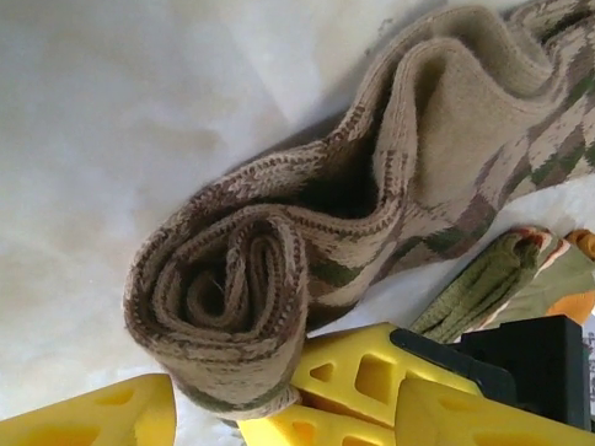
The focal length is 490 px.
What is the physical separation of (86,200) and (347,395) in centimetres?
7.8

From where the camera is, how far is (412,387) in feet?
0.279

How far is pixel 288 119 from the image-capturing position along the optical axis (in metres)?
0.098

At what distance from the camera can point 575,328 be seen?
0.153 meters

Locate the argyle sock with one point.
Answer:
(229,294)

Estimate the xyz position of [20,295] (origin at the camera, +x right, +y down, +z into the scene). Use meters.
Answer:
(-0.050, 0.013, 0.086)

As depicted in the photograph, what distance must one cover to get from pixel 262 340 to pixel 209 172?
3.4 centimetres

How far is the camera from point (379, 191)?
108 millimetres

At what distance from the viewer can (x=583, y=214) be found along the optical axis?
0.323m

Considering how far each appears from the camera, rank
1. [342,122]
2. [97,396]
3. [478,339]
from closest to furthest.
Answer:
[97,396]
[342,122]
[478,339]

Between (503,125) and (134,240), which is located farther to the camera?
(503,125)

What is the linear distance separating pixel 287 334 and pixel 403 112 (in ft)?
0.166

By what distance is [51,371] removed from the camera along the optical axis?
0.105 m

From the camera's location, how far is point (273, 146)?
0.328 feet

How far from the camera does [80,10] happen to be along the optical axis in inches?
2.40

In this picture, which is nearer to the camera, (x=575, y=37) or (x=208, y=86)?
(x=208, y=86)

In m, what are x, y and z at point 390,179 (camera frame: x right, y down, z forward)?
(0.020, -0.009, 0.106)

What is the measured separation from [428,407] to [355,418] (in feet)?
0.162
